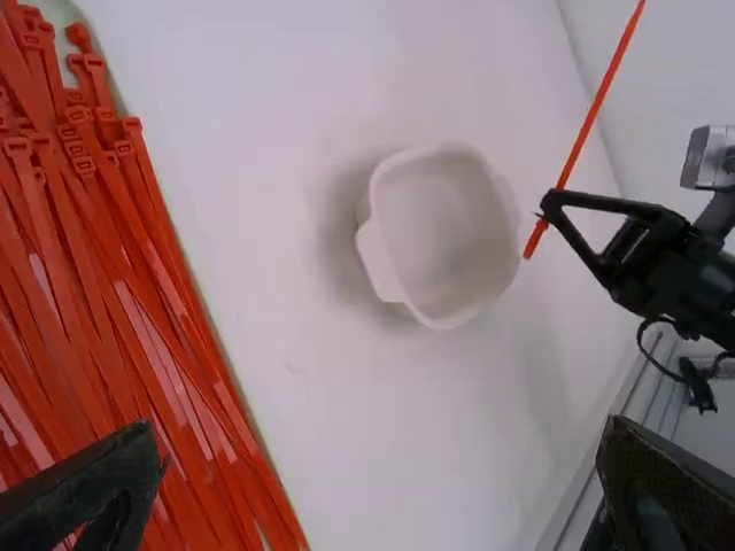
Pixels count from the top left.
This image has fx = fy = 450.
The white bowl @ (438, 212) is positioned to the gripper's right.
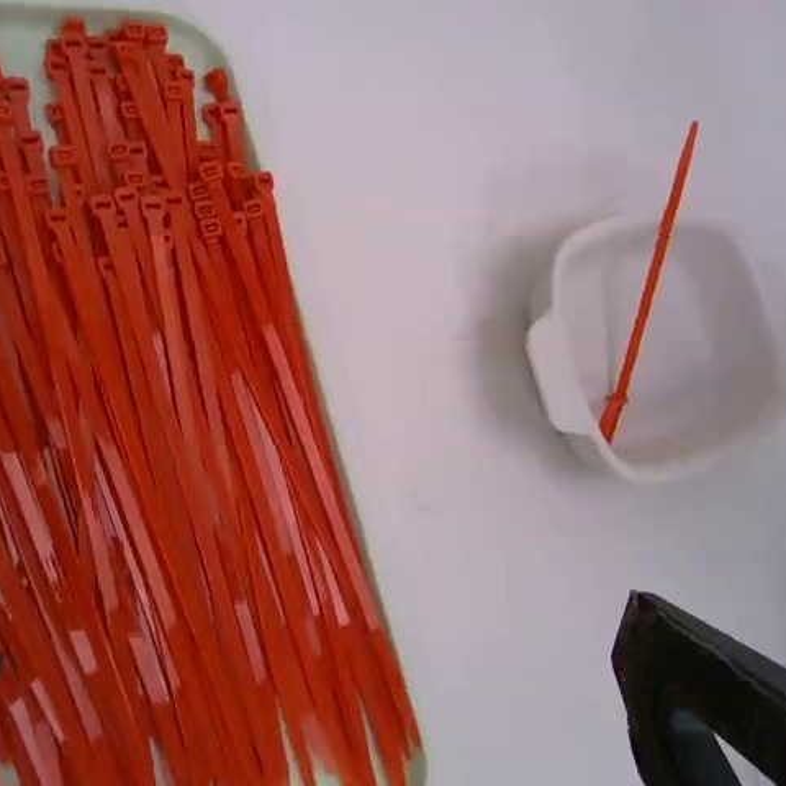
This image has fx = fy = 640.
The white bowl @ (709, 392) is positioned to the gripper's right.
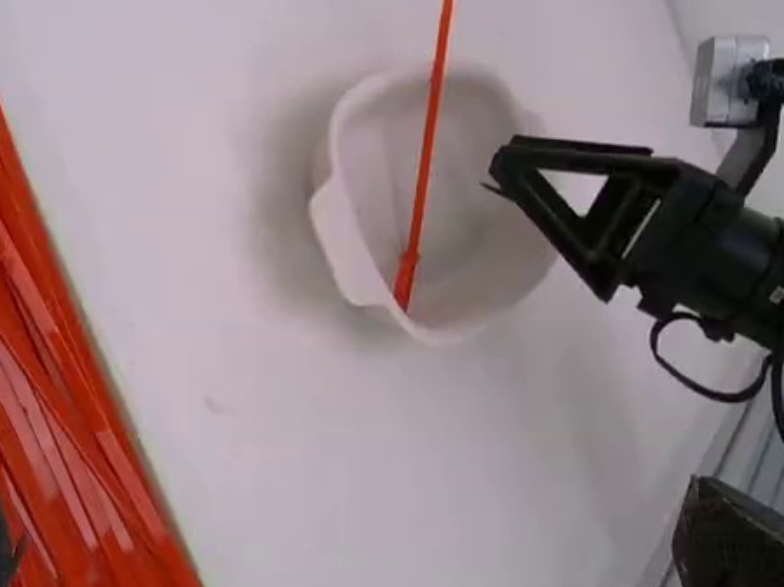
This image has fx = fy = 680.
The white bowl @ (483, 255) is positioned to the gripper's right.
